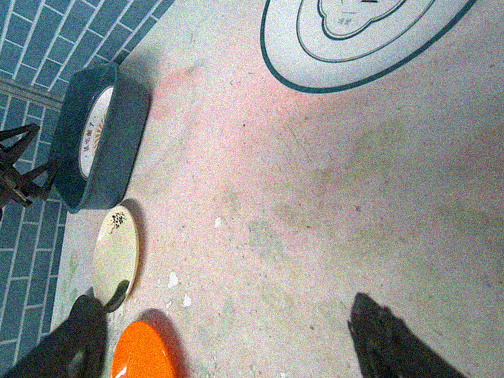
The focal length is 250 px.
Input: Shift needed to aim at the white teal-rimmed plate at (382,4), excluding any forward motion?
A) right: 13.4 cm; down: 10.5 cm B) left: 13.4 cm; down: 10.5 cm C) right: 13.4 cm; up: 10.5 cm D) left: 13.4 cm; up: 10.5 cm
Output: C) right: 13.4 cm; up: 10.5 cm
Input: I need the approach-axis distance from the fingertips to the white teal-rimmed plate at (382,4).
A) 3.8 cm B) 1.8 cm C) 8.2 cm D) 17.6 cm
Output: D) 17.6 cm
